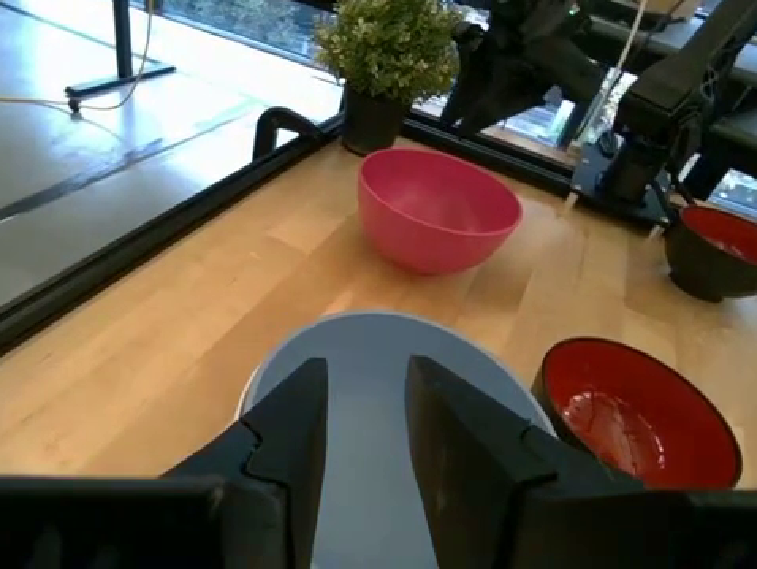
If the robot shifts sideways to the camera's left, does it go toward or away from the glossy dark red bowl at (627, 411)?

away from

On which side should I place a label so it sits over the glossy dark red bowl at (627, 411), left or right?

right

